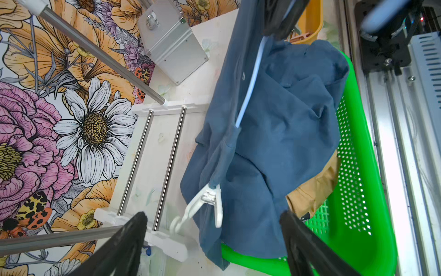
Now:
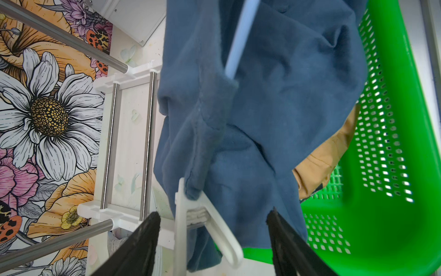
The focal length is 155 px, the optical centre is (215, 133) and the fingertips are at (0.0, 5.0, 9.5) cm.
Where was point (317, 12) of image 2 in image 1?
[309, 93]
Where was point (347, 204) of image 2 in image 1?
[333, 238]
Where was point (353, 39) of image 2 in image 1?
[331, 115]
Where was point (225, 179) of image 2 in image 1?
[238, 195]
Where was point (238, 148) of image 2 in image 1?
[249, 175]
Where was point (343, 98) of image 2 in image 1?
[323, 152]
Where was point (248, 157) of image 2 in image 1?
[255, 182]
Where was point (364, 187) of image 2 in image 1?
[345, 225]
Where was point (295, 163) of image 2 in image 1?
[287, 191]
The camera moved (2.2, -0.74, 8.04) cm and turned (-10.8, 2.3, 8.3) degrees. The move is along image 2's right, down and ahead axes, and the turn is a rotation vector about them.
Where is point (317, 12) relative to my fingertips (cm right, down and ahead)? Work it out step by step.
Same point in image 1: (309, 93)
Lens distortion: small, but non-square pixels can throw off triangulation
Estimated depth ≈ 18.5 cm
Right of the camera ≈ 12.2 cm
Down from the camera ≈ -13.5 cm
From the fingertips = (right, down, depth) − fingertips = (12.2, -13.5, 18.5) − (0.0, 5.0, 9.5) = (12.2, -18.5, 9.0) cm
Would closing now pinch that exact spot? no
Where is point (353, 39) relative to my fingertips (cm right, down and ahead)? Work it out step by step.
Same point in image 1: (331, 115)
Lens distortion: small
With the camera's turn undone = (331, 115) rotated by (10.8, -2.3, -8.3) degrees = (321, 69)
Shift in x = 321 − 353 = -32 px
Pixels from centre = 321 − 215 = 106 px
Depth = (focal length × move right − pixels from centre × move ahead) / shift = (155 × 2.2 − 106 × 8.04) / (-32) = (341 − 852.24) / (-32) = -511.24 / (-32) = 16.0 cm
Right of the camera ≈ 14.3 cm
Down from the camera ≈ -9.1 cm
From the fingertips = (right, down, depth) − fingertips = (14.3, -9.1, 16.0) − (0.0, 5.0, 9.5) = (14.3, -14.1, 6.5) cm
Would closing now pinch that exact spot? no
